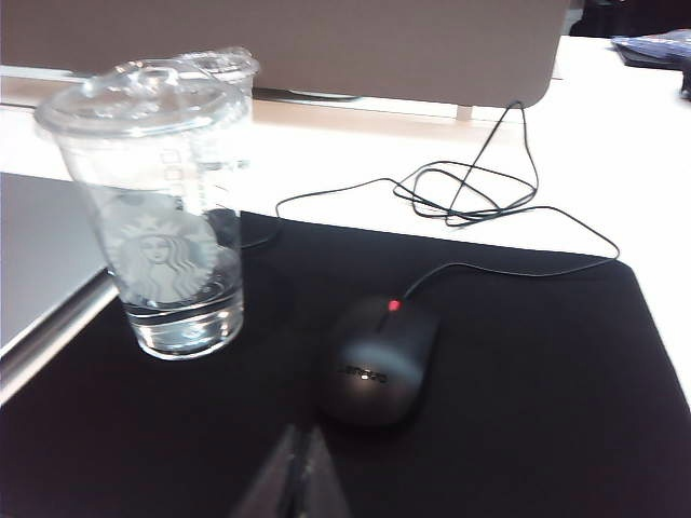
Q: fingertip offset to the cup at (147, 134) in gripper frame? Give it in centimeters. No need to be exact. Just the number. Count right and up and forward as positive.
-8, 2, 14
